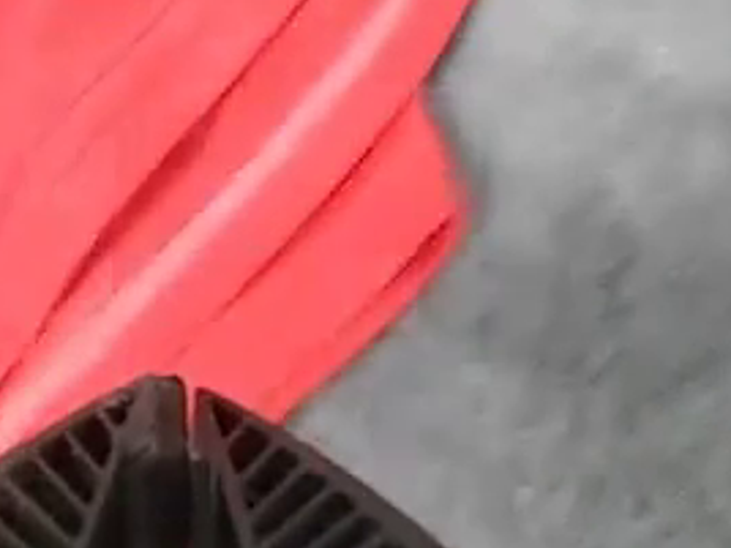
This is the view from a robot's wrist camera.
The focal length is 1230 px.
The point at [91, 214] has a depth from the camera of 22.7 centimeters.
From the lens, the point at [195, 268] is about 22.7 centimeters away.
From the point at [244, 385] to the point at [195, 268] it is 2.4 centimeters.
